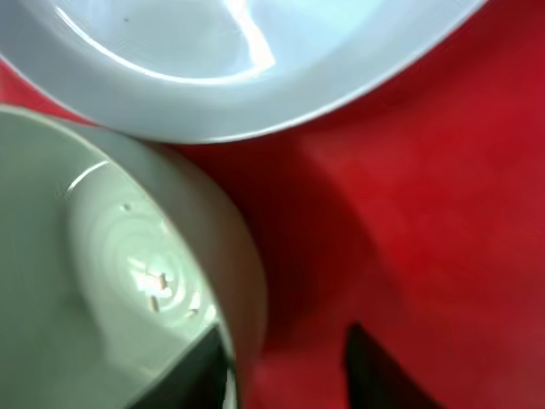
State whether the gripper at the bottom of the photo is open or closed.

The gripper is open, with a gap between its two dark fingers.

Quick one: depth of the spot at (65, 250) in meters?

0.137 metres

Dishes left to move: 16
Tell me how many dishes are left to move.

There are 16 dishes left to move.

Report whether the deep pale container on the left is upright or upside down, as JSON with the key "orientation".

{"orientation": "upright"}

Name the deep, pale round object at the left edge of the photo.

It looks like a pale bowl or cup.

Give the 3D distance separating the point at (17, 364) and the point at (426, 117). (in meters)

0.149 metres

